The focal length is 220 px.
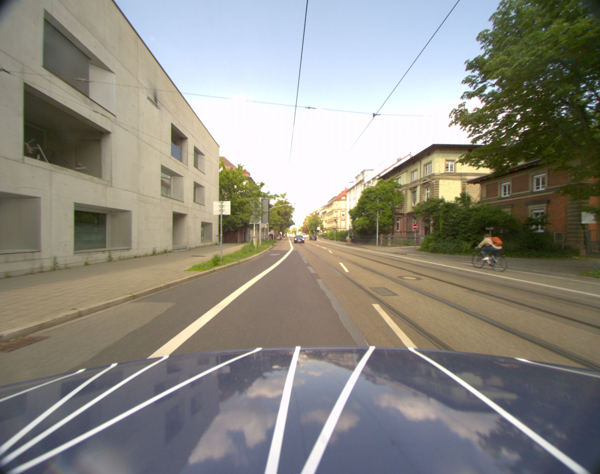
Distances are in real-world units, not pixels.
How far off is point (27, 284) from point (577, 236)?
28.7 meters

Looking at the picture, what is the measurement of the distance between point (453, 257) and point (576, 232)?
7.47 metres

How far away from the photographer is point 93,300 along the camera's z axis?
17.9 ft

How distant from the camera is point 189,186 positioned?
19.3 meters

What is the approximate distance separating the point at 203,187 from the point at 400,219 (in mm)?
29472

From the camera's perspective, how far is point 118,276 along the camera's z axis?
8137 millimetres

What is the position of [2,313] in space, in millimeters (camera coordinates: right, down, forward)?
(-6116, 1574, 4470)

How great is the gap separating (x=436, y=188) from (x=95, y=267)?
3344 centimetres

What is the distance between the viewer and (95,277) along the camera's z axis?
7940mm

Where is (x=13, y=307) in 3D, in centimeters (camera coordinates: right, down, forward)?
(-634, 155, 480)

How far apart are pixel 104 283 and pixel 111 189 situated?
620 centimetres

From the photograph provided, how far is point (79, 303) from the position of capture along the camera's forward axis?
524 centimetres

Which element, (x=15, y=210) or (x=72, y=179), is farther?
(x=72, y=179)

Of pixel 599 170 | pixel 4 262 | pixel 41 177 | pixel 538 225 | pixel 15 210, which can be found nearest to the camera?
pixel 4 262

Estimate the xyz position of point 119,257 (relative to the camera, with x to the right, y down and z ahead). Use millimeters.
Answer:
(-9431, 1076, 11390)

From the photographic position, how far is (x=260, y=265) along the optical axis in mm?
12079

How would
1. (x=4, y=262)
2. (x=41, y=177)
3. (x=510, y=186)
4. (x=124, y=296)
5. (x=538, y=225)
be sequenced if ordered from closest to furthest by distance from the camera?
(x=124, y=296), (x=4, y=262), (x=41, y=177), (x=538, y=225), (x=510, y=186)

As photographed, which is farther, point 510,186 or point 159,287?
point 510,186

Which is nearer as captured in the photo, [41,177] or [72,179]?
[41,177]

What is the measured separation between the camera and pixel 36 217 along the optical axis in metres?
7.65

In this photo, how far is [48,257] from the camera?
8011mm

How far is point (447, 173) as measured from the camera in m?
28.5

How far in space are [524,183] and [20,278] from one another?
1214 inches
